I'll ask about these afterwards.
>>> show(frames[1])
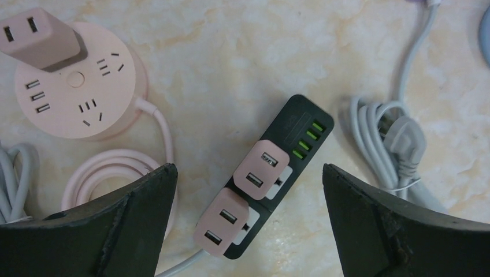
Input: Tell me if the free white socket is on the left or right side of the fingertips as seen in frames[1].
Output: left
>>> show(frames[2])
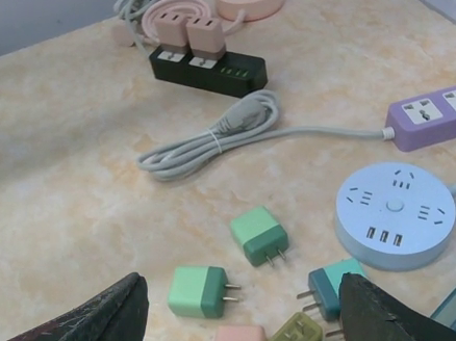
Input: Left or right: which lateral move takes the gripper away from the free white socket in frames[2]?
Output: left
